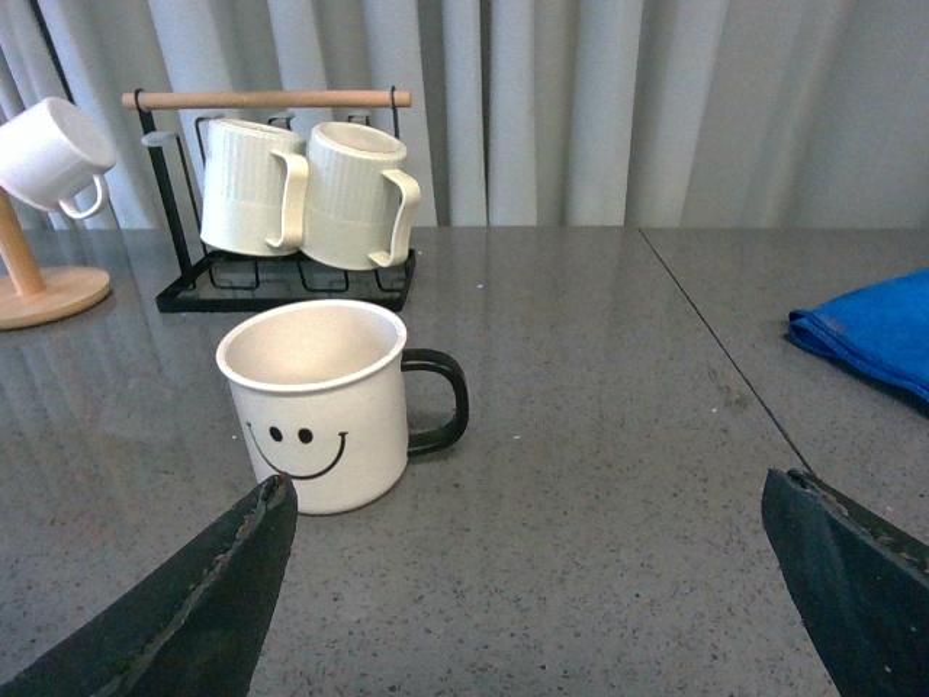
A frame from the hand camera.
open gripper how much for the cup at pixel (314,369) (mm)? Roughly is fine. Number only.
113

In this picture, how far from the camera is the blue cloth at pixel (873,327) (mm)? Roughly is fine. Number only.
432

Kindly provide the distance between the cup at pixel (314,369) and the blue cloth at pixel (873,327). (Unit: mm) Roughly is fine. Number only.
408

